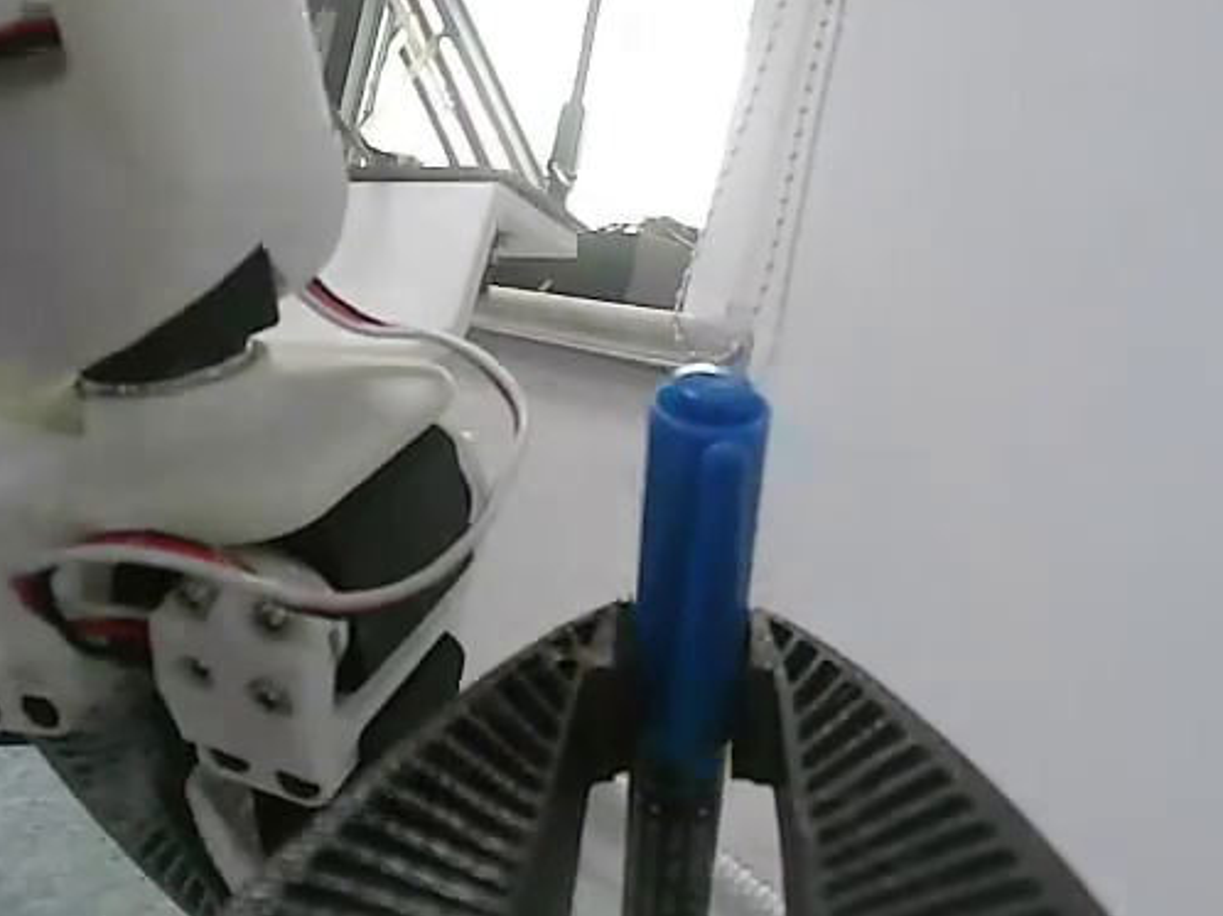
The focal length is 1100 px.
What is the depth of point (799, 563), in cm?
56.8
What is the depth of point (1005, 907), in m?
0.082
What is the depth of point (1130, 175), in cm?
48.5
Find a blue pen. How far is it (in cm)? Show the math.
Position in the image: (710, 411)
Opposite edges: (637, 677), (739, 687)
Apparent size = sqrt((739 - 637)^2 + (687 - 677)^2) = 102 px
True size ≈ 1.1 cm
Distance from the camera = focal length * true size / apparent size = 1100 * 1.1 / 102 = 11.9 cm
